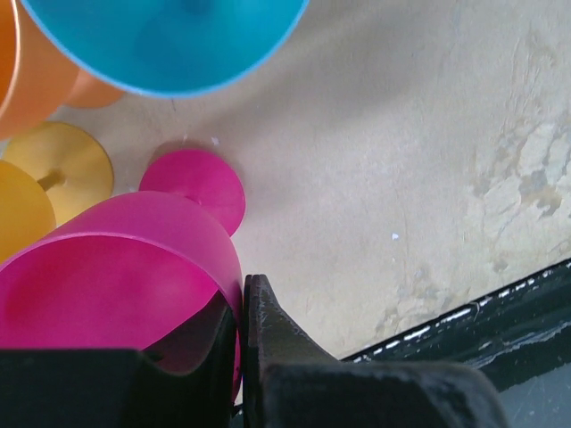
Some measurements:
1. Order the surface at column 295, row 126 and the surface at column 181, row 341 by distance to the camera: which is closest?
Comparing the surface at column 295, row 126 and the surface at column 181, row 341, the smaller distance from the camera belongs to the surface at column 181, row 341.
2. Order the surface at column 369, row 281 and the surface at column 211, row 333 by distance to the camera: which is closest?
Comparing the surface at column 369, row 281 and the surface at column 211, row 333, the smaller distance from the camera belongs to the surface at column 211, row 333.
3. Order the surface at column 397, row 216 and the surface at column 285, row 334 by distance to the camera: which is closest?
Comparing the surface at column 397, row 216 and the surface at column 285, row 334, the smaller distance from the camera belongs to the surface at column 285, row 334.
